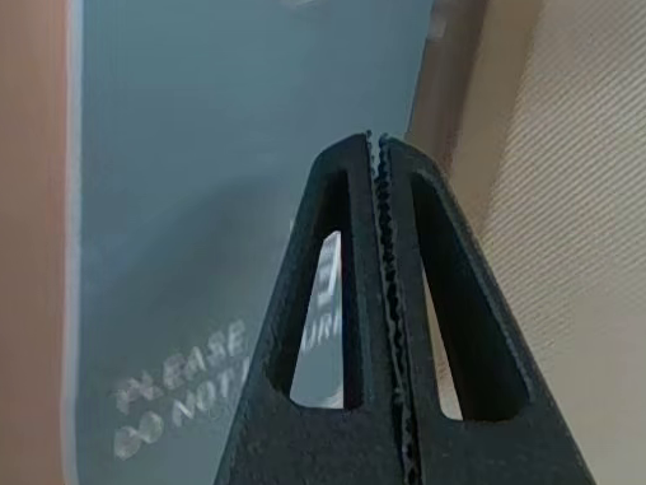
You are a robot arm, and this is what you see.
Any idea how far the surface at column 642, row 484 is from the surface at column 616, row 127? 8.8cm
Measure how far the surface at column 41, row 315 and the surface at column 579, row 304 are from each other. 39.5cm
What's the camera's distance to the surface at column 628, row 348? 19.8cm
